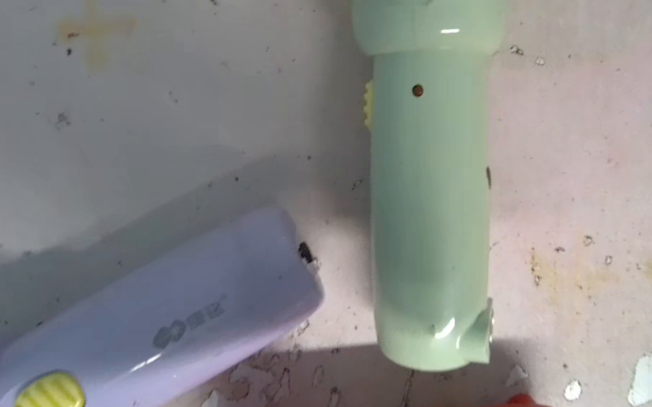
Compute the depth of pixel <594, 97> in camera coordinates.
about 16.2 cm
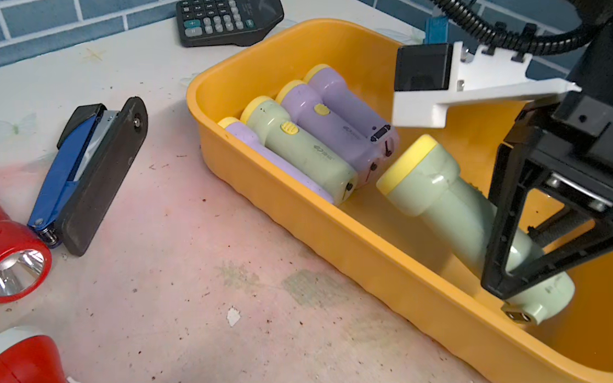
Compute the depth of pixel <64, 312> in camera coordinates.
about 23.7 cm
